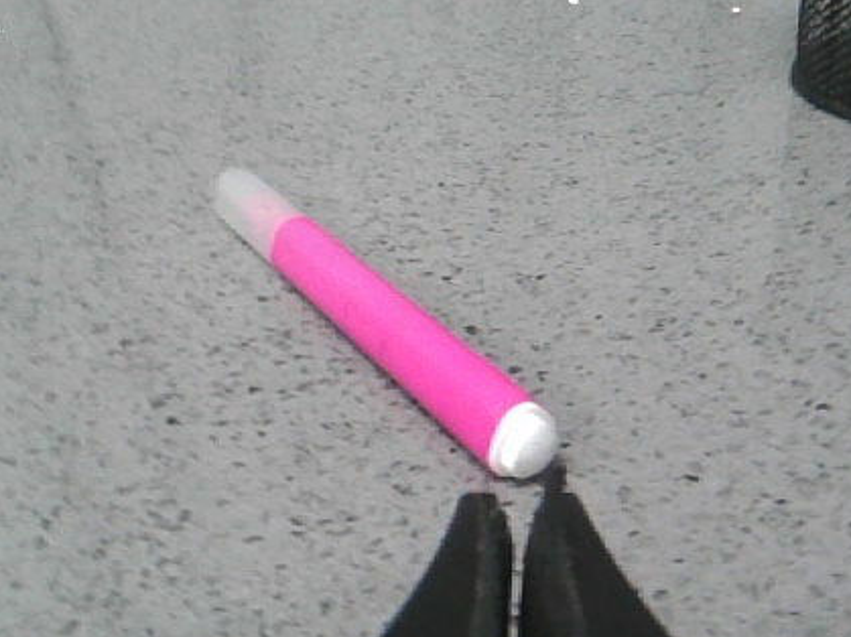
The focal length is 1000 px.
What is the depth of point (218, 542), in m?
0.180
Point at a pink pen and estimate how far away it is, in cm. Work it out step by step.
Pixel: (386, 325)
Edge pixels: (360, 345), (407, 295)
Size in pixels = sqrt((407 - 360)^2 + (345 - 295)^2) = 69 px
True size ≈ 1.5 cm
Distance from the camera = focal length * true size / size in pixels = 1000 * 1.5 / 69 = 21.7 cm
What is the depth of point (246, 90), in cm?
35.1
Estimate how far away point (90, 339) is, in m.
0.234
